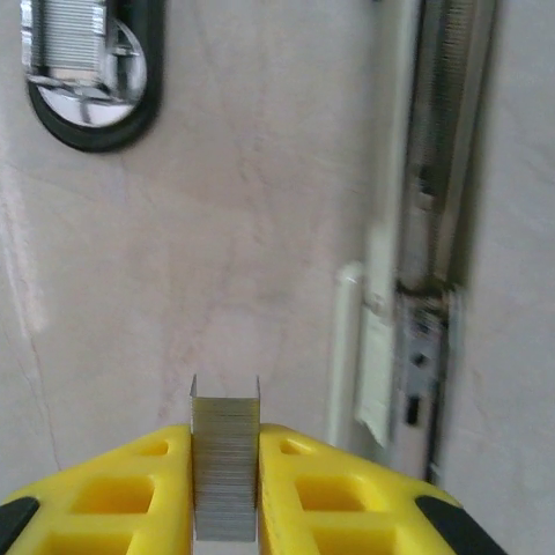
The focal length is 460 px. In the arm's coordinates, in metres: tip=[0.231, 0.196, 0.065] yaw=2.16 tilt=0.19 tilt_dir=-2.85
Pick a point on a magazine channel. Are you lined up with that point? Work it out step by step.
Magazine channel: at (431, 231)
Spot straight below the gripper: (225, 450)
Gap right in the image: about 0.057 m
Gap up in the image: about 0.037 m
Image right, in the arm's axes = (cos(yaw), sin(yaw)) = (cos(2.16), sin(2.16)) = (-0.556, 0.831)
Image up, in the arm's axes = (-sin(yaw), cos(yaw)) = (-0.831, -0.556)
Move = gap right * image right + gap up * image up = 0.057 * (-0.556, 0.831) + 0.037 * (-0.831, -0.556) = (-0.062, 0.027) m
New position = tip + move = (0.231, 0.196) + (-0.062, 0.027) = (0.169, 0.223) m
Distance to move = sqrt((-0.062)^2 + 0.027^2) = 0.068 m
Lined up (within 0.02 m)? 0.068 >= 0.02, so no
